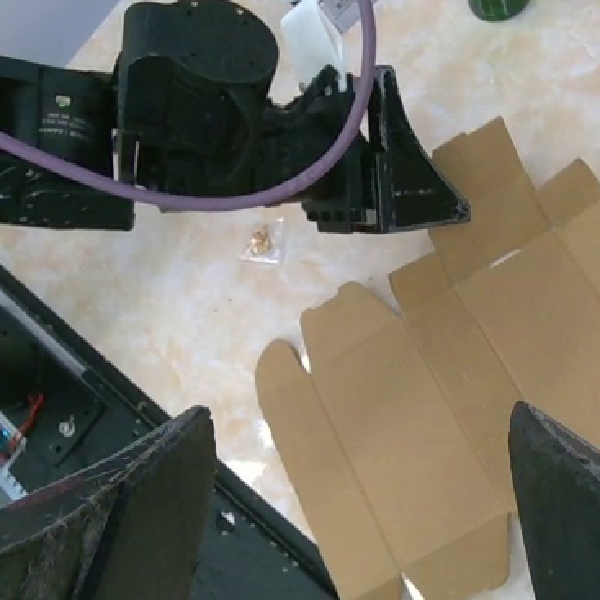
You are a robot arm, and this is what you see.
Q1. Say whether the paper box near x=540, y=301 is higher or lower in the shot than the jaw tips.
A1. Higher.

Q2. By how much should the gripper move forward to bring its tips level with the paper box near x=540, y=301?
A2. Roughly 0.256 meters.

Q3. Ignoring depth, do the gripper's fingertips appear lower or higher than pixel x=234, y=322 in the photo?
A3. Lower.

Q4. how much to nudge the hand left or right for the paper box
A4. Right 0.129 meters.

